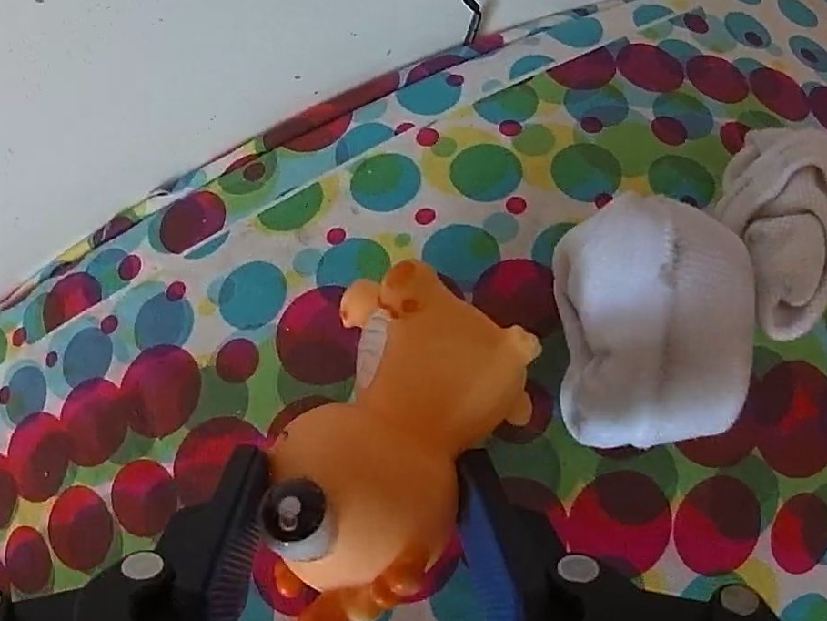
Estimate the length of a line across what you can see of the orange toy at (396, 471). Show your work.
Actual size ~ 3.7 cm
Opposite edges: (305, 413), (456, 510)
Size in pixels = sqrt((456 - 305)**2 + (510 - 413)**2) = 179 px
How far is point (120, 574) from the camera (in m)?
0.073
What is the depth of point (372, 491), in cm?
10.1
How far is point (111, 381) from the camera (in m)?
0.181
